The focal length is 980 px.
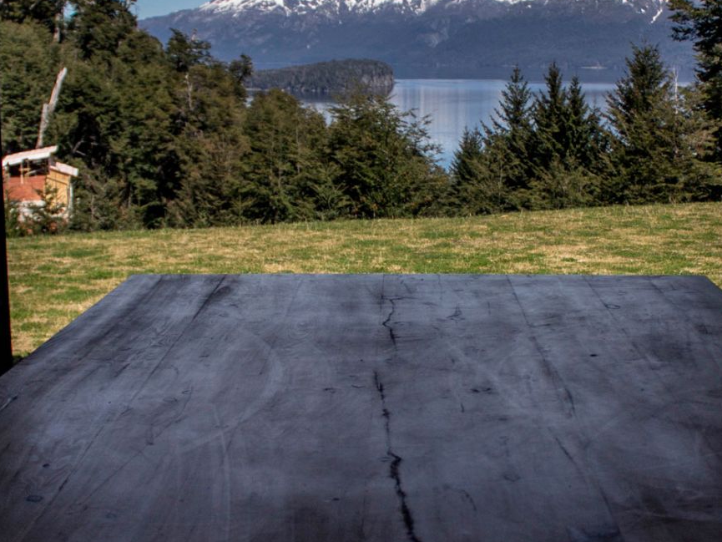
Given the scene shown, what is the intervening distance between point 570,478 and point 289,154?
1183 cm

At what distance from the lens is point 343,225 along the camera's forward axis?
771 cm

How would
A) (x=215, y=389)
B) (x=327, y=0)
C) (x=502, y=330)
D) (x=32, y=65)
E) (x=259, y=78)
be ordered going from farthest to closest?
(x=327, y=0) > (x=259, y=78) > (x=32, y=65) > (x=502, y=330) > (x=215, y=389)

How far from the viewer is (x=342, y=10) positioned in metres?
31.0

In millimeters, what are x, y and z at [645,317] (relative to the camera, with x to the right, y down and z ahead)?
(428, 70, 1463)

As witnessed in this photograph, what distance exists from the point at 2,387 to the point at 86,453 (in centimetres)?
27

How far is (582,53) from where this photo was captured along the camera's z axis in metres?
22.2

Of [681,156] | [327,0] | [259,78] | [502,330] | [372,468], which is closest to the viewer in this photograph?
[372,468]

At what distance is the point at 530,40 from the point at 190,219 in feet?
59.6

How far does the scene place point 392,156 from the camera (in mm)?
12233

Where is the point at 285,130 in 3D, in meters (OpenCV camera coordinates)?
(-0.97, -1.82, 12.90)

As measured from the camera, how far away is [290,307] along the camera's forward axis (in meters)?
1.57

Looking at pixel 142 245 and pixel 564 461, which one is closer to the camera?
pixel 564 461

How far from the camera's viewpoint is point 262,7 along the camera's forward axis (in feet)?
92.4

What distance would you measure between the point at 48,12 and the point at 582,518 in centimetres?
1588

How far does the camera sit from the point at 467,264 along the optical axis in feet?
19.1

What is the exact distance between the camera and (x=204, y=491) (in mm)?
798

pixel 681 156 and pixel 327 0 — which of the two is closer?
pixel 681 156

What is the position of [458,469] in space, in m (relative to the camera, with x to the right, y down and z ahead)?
(0.08, 0.17, 0.84)

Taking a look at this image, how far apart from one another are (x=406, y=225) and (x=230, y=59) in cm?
1158

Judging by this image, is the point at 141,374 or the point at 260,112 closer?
the point at 141,374

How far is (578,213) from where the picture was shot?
7.69 metres

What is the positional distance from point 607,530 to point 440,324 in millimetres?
758
